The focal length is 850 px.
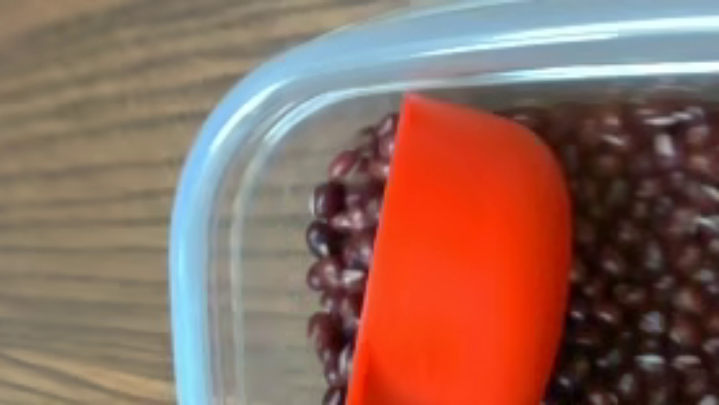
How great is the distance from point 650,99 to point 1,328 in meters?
0.23

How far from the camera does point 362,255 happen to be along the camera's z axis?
0.17 metres

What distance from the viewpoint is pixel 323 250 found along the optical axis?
0.17 metres

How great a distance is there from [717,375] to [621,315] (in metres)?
0.02

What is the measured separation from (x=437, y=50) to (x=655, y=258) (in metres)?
0.06

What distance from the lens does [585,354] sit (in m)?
0.16

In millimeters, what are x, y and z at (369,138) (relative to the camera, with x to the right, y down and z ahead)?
(2, -12, 160)

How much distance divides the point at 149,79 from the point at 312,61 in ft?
0.41

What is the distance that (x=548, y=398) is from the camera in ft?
0.55

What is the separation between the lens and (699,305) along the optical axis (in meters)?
0.16

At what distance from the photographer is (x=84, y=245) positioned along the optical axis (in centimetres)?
26.8

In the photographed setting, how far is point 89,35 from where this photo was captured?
0.26 m

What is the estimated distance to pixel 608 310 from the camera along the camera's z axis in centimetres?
16.1

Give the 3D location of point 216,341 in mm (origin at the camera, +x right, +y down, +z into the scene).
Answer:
(-27, 26, 157)

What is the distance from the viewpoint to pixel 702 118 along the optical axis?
0.15 m

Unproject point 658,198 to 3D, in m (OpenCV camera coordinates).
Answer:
(0.055, -0.001, 0.155)

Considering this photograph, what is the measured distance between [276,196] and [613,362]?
2.87 inches

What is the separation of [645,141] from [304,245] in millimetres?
68
